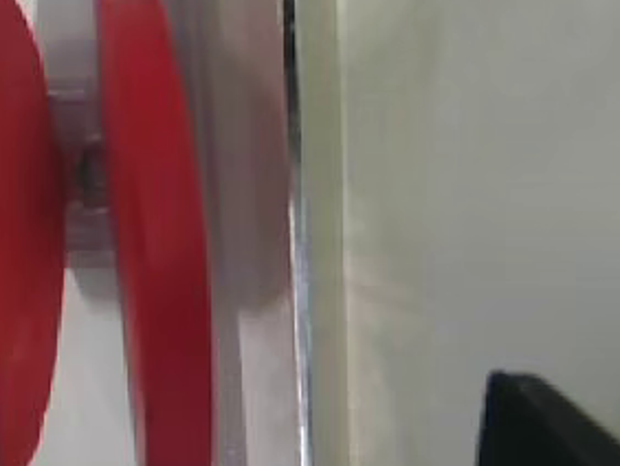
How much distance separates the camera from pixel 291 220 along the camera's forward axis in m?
0.216

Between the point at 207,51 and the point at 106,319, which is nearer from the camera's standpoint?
the point at 207,51

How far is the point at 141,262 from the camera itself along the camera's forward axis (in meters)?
0.130

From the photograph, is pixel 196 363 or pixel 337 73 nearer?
pixel 196 363

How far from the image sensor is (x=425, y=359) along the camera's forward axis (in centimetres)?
22.9

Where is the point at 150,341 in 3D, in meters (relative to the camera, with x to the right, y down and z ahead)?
(-0.020, 0.013, 0.132)

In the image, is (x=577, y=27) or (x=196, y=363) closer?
(x=196, y=363)

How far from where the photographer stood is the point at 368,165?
0.214 m

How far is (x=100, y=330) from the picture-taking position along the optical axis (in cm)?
22.9

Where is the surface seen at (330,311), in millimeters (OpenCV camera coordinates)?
(4, 16, 224)

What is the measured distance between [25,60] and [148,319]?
0.243 ft

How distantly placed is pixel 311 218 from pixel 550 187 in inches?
1.86

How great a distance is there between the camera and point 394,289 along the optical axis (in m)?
0.224

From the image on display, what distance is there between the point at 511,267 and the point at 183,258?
107 millimetres

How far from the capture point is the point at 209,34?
0.203m

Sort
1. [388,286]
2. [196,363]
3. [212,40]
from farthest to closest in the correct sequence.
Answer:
[388,286], [212,40], [196,363]

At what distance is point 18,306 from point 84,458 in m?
0.076

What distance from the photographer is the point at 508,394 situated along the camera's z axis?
0.112m

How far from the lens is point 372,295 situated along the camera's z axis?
0.735ft

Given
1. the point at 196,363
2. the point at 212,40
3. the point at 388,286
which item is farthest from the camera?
the point at 388,286

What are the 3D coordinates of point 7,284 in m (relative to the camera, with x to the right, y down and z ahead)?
(-0.048, 0.008, 0.167)

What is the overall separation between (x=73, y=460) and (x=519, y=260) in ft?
0.349

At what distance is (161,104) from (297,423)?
112 mm
